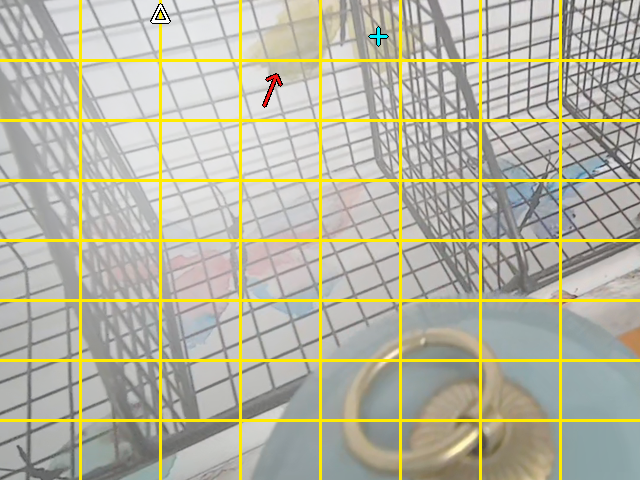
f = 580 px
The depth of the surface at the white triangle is 25.3 centimetres.
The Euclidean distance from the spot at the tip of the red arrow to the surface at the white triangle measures 5.5 centimetres.
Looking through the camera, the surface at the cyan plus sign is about 25.8 centimetres away.
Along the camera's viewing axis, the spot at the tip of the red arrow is 28.9 centimetres out.
